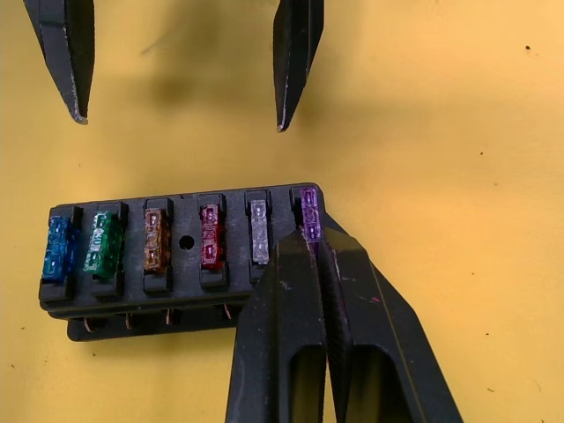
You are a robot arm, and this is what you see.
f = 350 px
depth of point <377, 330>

6.1 cm

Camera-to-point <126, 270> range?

11.8 cm

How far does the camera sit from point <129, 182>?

14.2 cm

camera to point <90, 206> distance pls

12.4 cm

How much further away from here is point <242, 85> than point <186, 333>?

3.6 cm

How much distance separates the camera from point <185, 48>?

16.8 cm

